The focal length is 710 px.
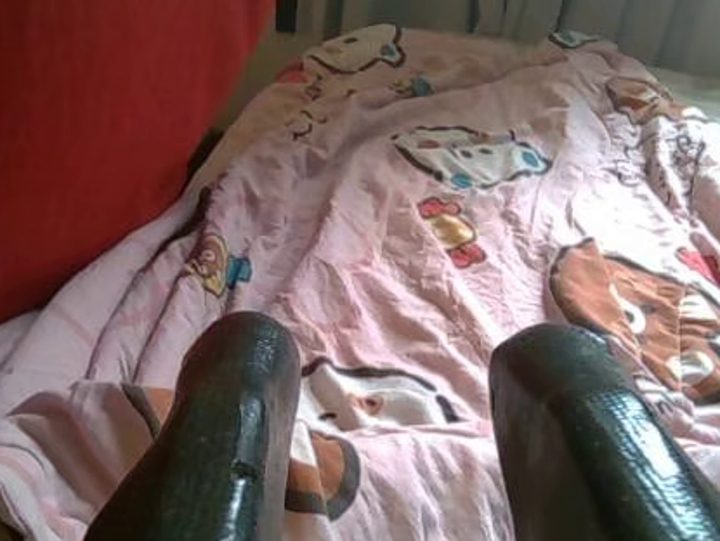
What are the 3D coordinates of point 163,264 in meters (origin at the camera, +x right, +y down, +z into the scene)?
(-0.168, -0.005, 0.592)

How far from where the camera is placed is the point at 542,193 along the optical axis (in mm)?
830

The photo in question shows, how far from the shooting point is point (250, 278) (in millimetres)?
619

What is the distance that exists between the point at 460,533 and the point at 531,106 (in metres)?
0.757

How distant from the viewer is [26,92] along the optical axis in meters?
0.379

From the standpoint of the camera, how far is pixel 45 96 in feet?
1.300

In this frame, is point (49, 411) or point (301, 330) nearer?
point (49, 411)

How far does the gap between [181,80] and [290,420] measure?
50.3 cm

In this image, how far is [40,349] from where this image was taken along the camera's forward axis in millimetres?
445

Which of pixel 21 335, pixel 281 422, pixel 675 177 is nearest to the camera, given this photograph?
pixel 281 422

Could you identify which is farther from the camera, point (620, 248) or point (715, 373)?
point (620, 248)

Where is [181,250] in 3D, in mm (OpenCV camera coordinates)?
(-160, -17, 620)

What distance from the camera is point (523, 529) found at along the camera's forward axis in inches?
3.53

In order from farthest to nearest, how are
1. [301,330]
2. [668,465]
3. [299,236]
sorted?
[299,236], [301,330], [668,465]

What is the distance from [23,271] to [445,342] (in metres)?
0.327

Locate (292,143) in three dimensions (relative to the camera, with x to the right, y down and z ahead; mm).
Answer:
(-80, -148, 823)

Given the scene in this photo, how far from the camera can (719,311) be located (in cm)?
67.4

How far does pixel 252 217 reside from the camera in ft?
2.285

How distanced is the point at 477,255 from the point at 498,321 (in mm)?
107

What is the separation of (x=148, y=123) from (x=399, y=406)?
0.945ft

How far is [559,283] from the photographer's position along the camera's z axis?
0.668 meters

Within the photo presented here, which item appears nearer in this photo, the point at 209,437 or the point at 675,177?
the point at 209,437

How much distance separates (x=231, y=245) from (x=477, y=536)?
36.7cm
